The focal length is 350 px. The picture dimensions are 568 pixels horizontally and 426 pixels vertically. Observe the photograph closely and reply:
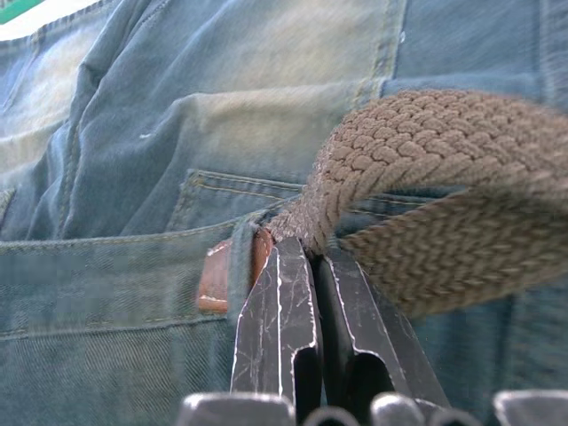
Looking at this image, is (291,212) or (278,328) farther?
(291,212)

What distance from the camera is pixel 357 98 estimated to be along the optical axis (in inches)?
6.19

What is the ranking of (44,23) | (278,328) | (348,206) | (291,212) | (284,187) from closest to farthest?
(278,328) < (348,206) < (291,212) < (284,187) < (44,23)

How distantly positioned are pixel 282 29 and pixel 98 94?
14.2cm

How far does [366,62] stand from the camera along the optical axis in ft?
0.543

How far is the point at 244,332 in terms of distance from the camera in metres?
0.064

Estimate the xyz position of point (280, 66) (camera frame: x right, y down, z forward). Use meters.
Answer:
(-0.002, -0.077, 0.186)

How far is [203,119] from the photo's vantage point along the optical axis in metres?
0.188

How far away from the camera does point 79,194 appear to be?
0.667 feet

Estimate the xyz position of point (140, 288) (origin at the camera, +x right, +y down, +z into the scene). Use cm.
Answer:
(-6.4, 3.4, 15.4)

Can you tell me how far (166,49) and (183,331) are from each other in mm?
190

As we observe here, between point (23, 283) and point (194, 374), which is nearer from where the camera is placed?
point (194, 374)

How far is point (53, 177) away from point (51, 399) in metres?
0.144

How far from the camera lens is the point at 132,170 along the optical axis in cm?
19.0

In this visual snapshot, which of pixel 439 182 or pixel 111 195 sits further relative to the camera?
pixel 111 195

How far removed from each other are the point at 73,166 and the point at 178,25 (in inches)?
4.74

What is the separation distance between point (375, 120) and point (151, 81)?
0.614 ft

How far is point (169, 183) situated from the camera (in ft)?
0.592

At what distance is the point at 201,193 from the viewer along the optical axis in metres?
0.171

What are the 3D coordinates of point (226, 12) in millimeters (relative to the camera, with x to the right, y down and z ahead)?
(-37, -128, 224)

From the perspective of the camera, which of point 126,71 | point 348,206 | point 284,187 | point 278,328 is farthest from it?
point 126,71

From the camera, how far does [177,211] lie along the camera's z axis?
0.172 metres

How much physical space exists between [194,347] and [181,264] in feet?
0.127
